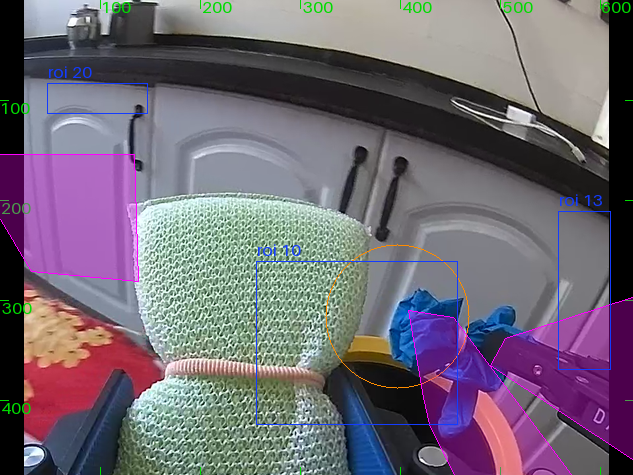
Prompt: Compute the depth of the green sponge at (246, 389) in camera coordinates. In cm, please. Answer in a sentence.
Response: Seen from the camera, the green sponge at (246, 389) lies at a depth of 9.4 cm.

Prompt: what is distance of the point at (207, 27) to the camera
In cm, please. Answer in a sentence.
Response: The distance between the camera and the point at (207, 27) comes out to 112.7 cm.

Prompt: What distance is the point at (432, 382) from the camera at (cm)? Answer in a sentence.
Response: The estimated depth of the point at (432, 382) from the camera is 41.4 cm.

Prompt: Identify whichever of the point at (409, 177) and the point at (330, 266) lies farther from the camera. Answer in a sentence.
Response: Out of the point at (409, 177) and the point at (330, 266), the one further from the camera is the point at (409, 177).

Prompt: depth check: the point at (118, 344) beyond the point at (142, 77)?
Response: no

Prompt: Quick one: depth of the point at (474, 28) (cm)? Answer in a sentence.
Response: The range from the camera to the point at (474, 28) is 90.3 cm.

